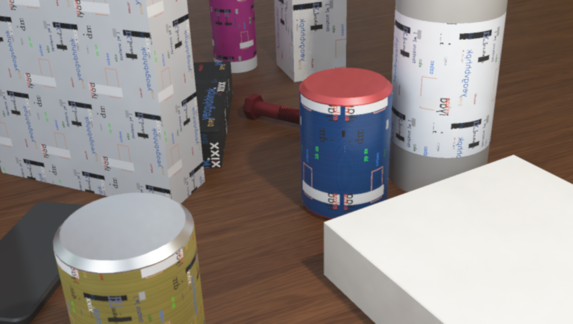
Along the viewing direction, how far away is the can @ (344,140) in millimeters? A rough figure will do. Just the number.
516
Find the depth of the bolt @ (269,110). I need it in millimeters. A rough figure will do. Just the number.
723
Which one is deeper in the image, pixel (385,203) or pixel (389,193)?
pixel (389,193)
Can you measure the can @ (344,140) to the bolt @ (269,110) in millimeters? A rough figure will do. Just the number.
220
